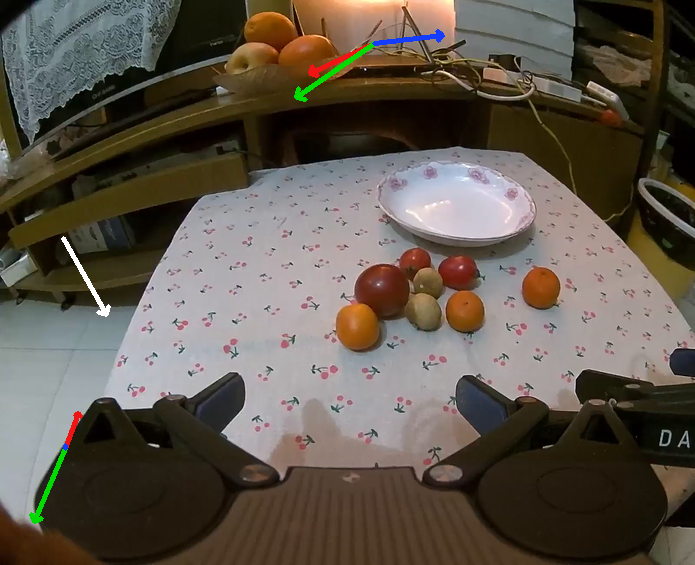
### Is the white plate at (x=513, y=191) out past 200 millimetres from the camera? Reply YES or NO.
YES

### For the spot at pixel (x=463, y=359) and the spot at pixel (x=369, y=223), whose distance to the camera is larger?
spot at pixel (x=369, y=223)

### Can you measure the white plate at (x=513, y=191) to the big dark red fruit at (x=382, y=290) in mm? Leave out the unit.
235

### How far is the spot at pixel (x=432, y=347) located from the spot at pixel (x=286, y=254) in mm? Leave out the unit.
177

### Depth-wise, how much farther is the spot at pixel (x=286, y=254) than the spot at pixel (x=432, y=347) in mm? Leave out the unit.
92

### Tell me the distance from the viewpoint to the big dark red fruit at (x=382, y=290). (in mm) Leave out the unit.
238

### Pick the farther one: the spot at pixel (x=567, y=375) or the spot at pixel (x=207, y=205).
spot at pixel (x=207, y=205)

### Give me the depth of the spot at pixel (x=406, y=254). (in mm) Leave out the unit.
282

